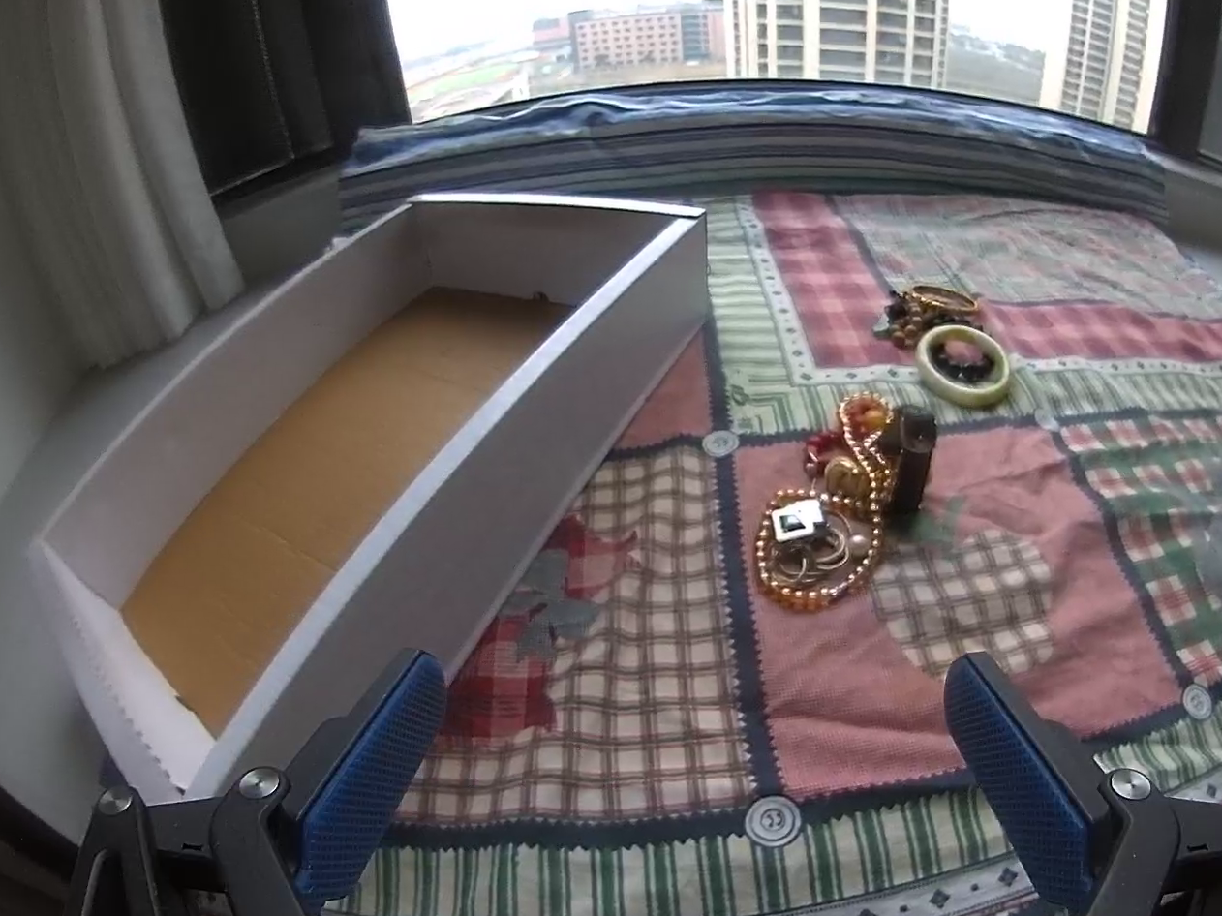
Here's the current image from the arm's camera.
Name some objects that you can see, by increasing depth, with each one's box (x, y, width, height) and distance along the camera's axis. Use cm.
1. white cardboard box: [31, 194, 677, 608], 24.7 cm
2. gold bead necklace: [755, 393, 141, 219], 31.5 cm
3. pale green bangle: [915, 325, 97, 84], 39.8 cm
4. gold bangle: [905, 284, 75, 33], 50.6 cm

